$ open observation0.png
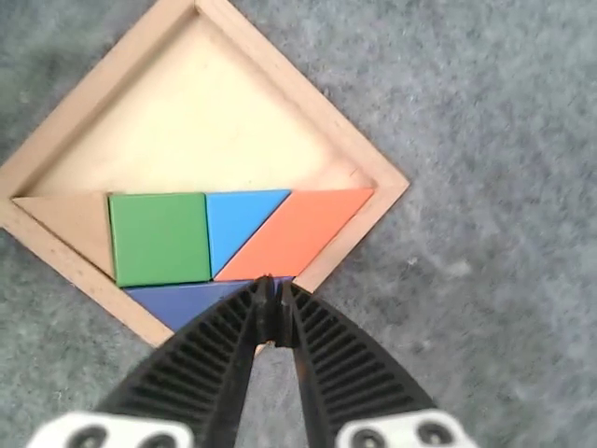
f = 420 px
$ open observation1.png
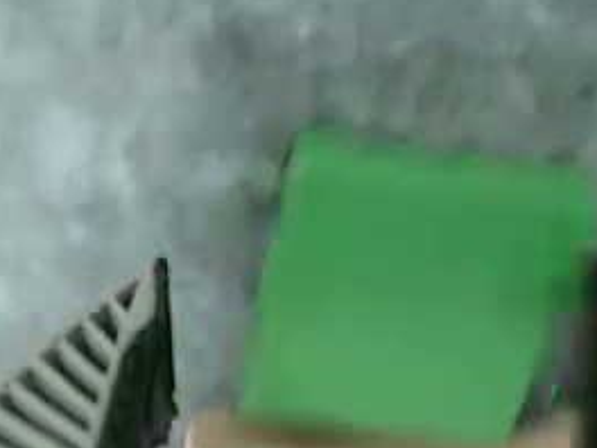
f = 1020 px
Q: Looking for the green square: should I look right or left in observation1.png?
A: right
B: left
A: A
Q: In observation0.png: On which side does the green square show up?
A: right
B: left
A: B
